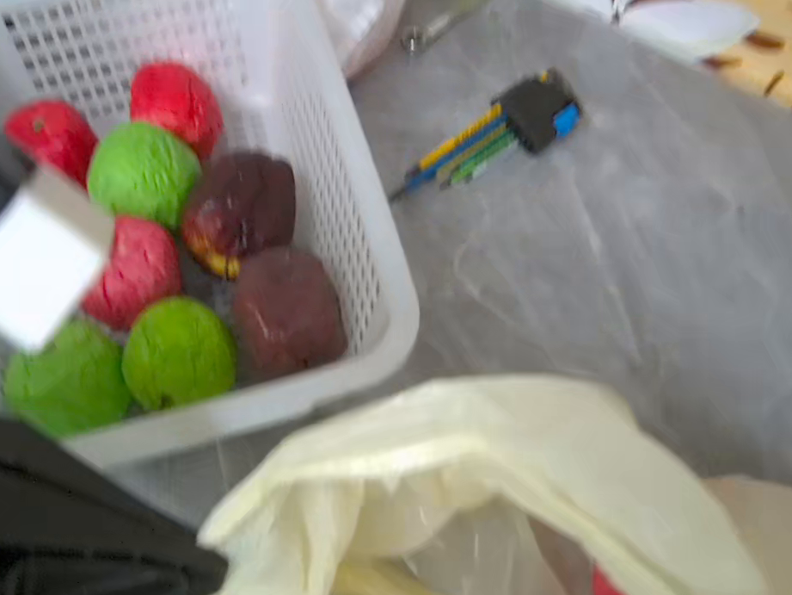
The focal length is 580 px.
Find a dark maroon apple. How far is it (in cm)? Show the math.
Pixel: (243, 201)
Opposite edges: (186, 245), (293, 175)
Size in pixels = √((293 − 186)² + (245 − 175)²) = 128 px
Real size ≈ 8.2 cm
Distance = focal length × real size / size in pixels = 580 × 8.2 / 128 = 37.2 cm
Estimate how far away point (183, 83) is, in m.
0.414
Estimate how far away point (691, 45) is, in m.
0.523
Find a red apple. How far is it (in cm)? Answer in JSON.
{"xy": [49, 127], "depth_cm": 38.7}
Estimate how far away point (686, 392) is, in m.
0.367
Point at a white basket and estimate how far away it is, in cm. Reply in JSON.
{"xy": [54, 33], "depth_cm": 42.7}
